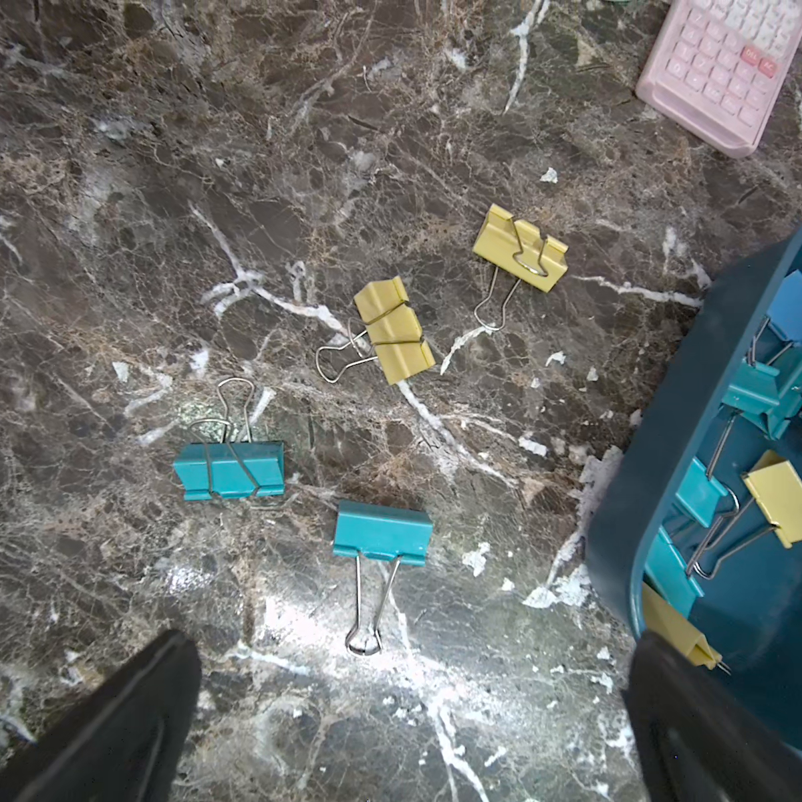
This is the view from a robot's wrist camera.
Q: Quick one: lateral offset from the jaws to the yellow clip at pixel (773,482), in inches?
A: 8.4 in right
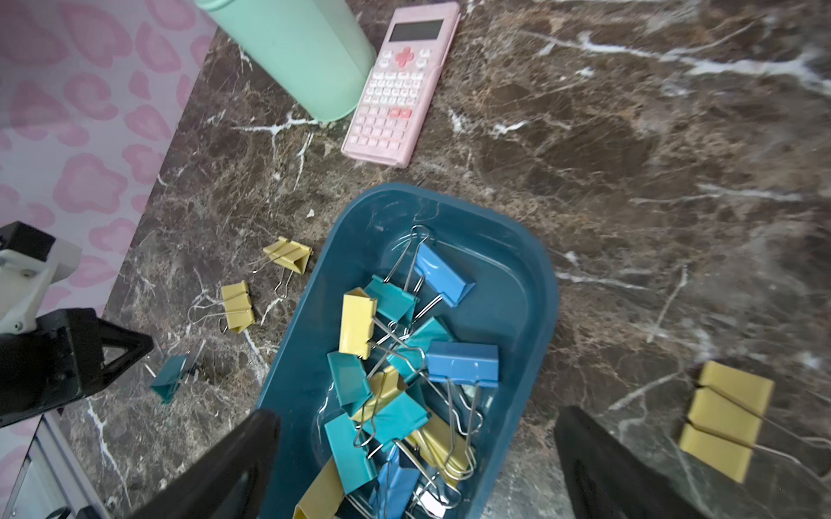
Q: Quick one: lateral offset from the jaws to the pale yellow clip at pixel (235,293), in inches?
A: 8.1 in left
